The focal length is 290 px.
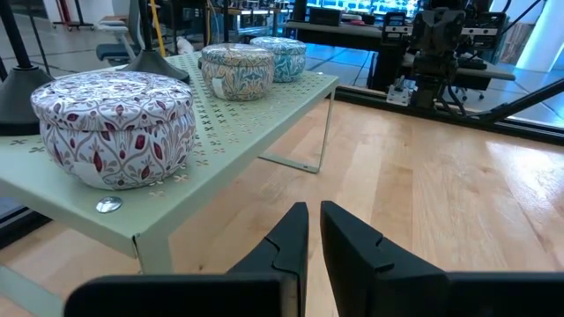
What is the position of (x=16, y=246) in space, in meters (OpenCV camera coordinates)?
(-0.245, 0.078, 0.259)

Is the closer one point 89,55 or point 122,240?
point 122,240

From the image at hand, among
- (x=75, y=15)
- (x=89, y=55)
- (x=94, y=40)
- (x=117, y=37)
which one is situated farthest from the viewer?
(x=75, y=15)

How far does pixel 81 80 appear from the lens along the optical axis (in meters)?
0.12

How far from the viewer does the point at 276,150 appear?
1.520 feet

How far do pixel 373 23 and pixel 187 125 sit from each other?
1.43m

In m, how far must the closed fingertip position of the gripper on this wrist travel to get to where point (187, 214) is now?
0.06

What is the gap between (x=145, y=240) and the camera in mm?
109

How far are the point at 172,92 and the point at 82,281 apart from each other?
8.08 inches

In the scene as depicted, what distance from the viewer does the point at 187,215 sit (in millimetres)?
131

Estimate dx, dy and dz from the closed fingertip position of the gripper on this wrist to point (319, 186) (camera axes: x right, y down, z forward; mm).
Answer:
(37, 14, 273)

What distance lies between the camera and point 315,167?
1.375ft

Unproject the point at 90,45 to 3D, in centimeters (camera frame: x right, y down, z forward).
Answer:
(-322.9, -193.6, 469.7)

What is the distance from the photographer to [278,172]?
405 mm

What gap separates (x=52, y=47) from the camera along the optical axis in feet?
14.50

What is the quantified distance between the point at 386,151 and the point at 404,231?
0.669 feet

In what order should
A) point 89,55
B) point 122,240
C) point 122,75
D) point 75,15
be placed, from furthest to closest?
point 75,15 → point 89,55 → point 122,75 → point 122,240

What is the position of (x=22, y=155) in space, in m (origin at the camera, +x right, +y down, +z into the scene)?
(-0.131, -0.003, 0.141)

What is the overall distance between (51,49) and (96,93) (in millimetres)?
5645

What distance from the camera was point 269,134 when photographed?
19.7cm

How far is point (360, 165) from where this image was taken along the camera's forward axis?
442 millimetres

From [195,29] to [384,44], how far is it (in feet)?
14.66

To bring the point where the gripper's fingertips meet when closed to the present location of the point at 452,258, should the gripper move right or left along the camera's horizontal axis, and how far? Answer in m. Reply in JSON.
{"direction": "right", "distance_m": 0.162}

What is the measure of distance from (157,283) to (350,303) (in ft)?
0.18

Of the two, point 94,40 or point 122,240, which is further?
point 94,40

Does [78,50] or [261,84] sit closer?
[261,84]

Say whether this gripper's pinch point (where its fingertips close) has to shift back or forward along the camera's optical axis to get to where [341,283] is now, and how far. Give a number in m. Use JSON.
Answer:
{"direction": "back", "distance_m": 0.031}
